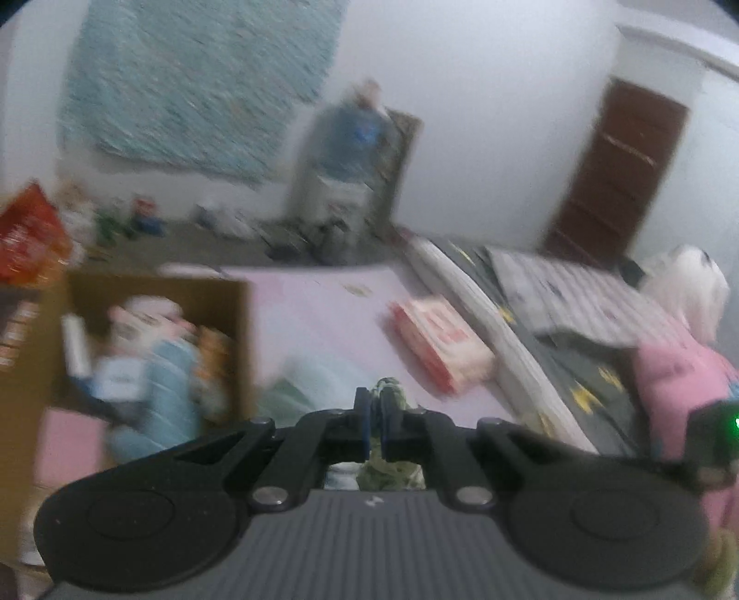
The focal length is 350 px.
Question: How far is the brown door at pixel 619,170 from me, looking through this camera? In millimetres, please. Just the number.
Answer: 2011

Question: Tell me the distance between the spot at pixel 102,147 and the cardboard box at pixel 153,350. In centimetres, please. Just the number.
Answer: 156.2

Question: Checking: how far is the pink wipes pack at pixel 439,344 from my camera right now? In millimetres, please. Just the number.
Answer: 538

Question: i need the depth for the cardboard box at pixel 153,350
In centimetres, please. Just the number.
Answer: 33.7

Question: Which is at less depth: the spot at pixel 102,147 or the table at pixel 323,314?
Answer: table at pixel 323,314

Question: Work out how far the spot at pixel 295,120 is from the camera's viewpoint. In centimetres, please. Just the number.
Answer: 149.8

